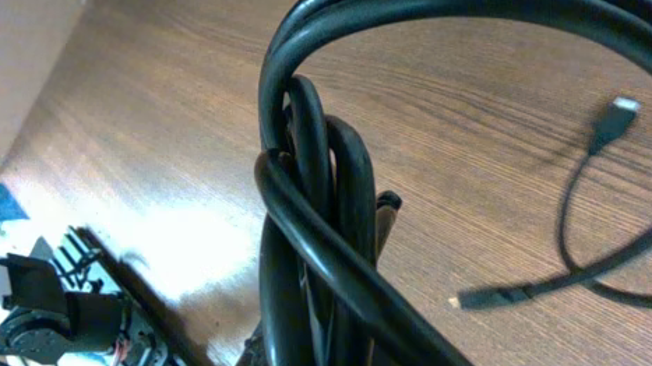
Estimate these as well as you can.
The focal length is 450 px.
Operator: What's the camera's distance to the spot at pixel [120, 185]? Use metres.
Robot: Around 0.649 metres.
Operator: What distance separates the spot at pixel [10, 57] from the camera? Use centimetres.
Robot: The camera is 82.7 centimetres from the spot at pixel [10, 57].
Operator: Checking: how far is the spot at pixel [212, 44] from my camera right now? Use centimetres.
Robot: 62.3 centimetres, roughly.
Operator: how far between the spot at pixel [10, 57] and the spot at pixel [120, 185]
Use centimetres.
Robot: Around 41.5 centimetres, point to point.
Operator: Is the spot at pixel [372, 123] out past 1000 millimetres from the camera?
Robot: no
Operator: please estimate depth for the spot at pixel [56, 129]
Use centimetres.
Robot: 80.1 centimetres, roughly.
